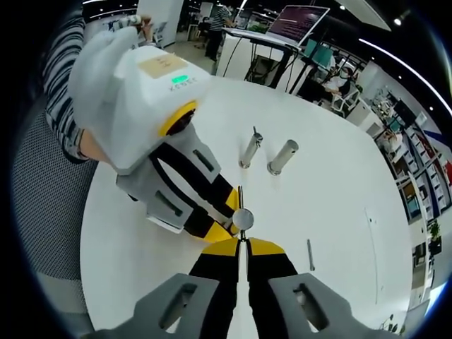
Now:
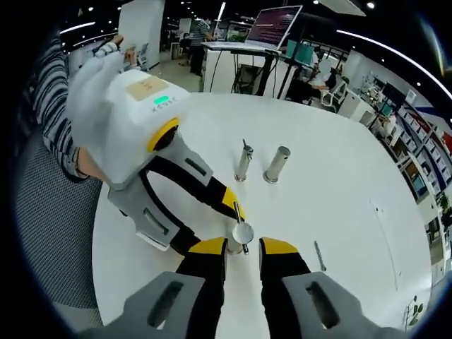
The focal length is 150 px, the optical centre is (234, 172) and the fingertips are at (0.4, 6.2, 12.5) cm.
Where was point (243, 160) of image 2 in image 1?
[250, 147]
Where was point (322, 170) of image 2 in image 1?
[324, 171]
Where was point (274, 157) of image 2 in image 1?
[281, 149]
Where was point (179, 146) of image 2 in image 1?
[189, 135]
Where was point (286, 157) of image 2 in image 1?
[293, 151]
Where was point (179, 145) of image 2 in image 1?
[189, 134]
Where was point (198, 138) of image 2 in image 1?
[208, 120]
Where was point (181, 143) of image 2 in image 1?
[192, 132]
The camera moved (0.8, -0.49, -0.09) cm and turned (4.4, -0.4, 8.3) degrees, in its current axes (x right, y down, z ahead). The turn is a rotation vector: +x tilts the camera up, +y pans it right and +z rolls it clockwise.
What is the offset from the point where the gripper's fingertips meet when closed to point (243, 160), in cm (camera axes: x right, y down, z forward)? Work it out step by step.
Match in image 1: (250, 147)
Lens distortion: small
With the camera's turn undone = (250, 147) rotated by (-4.4, 0.4, -8.3) degrees = (248, 157)
Parallax in x = 248 - 243 = 5 px, too small to triangulate
Depth ≈ 20.2 cm
Right of the camera = (x - centre x) × depth / focal length = (243 - 234) × 20.2 / 150 = 1.2 cm
Down from the camera = (y - centre y) × depth / focal length = (160 - 172) × 20.2 / 150 = -1.6 cm
From the fingertips = (right, down, depth) - fingertips = (1.2, -1.6, 20.2) - (0.4, 6.2, 12.5) = (0.8, -7.8, 7.7) cm
Would closing now pinch that exact spot? no
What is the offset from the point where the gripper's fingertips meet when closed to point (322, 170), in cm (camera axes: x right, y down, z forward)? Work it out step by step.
Match in image 1: (324, 171)
Lens distortion: too large to triangulate
Depth ≈ 28.6 cm
Right of the camera ≈ 19.0 cm
Down from the camera ≈ -0.4 cm
From the fingertips = (right, down, depth) - fingertips = (19.0, -0.4, 28.6) - (0.4, 6.2, 12.5) = (18.6, -6.6, 16.1) cm
Would closing now pinch that exact spot? no
